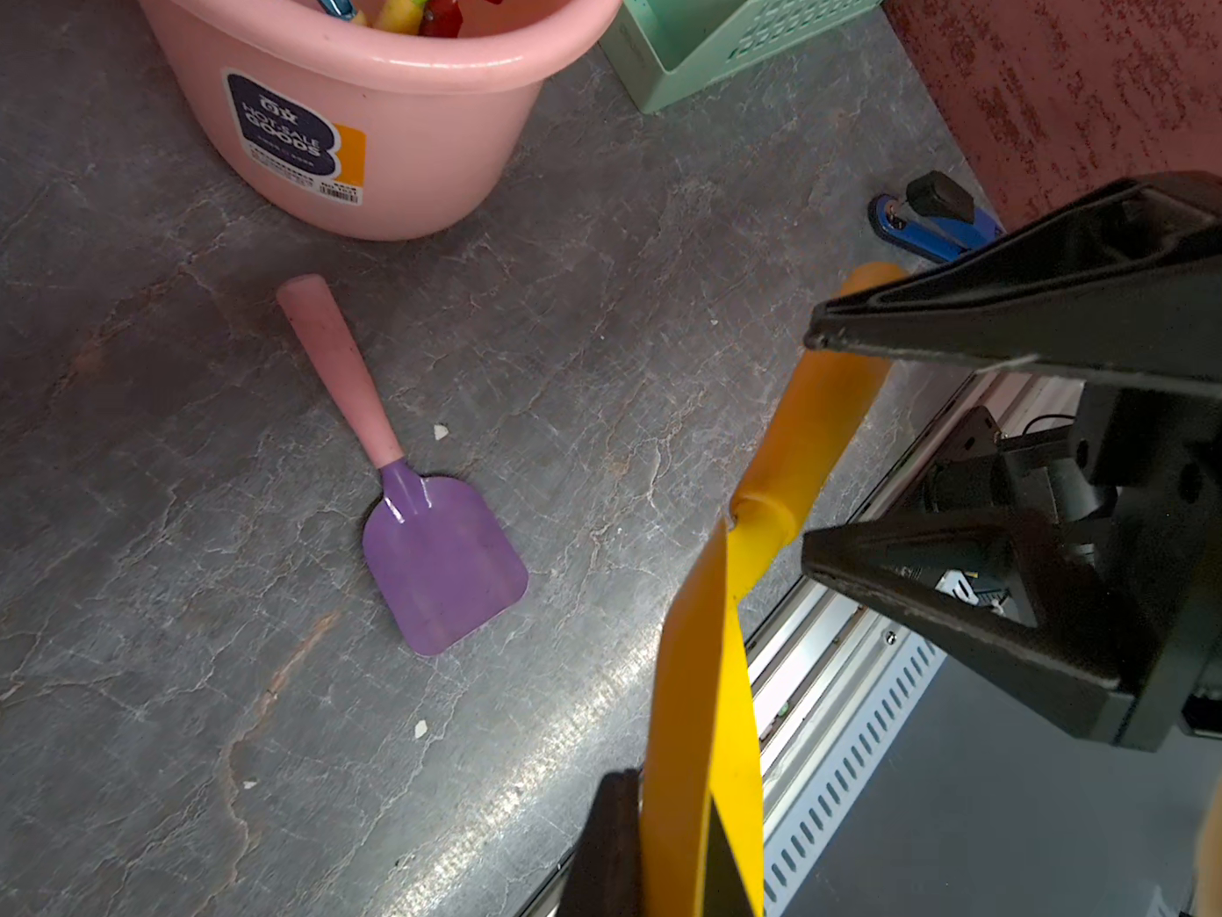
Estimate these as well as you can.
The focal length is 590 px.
<question>Need to know how long the purple blade @ [444, 562] is before moving on.</question>
<answer>around 99 mm</answer>
<question>Measure the straight-line distance from the pink bucket @ [363, 123] to the purple blade @ [444, 562].</question>
<answer>around 209 mm</answer>
<question>Could you estimate how far the pink bucket @ [363, 123] is from the camera?</question>
<answer>around 238 mm</answer>
